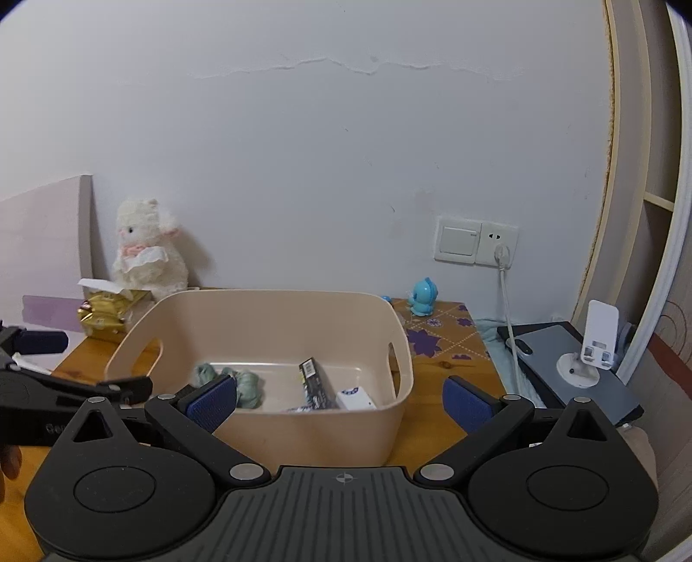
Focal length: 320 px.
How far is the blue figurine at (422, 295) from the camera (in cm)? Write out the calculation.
Real size ≈ 7.6 cm
Endpoints: (417, 315), (428, 277)
Apparent size = √((428 - 417)² + (315 - 277)²) = 40 px
Distance = focal length × real size / apparent size = 320 × 7.6 / 40 = 60.8 cm
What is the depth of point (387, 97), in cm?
48.9
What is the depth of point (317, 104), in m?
0.499
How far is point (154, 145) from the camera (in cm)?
52.8
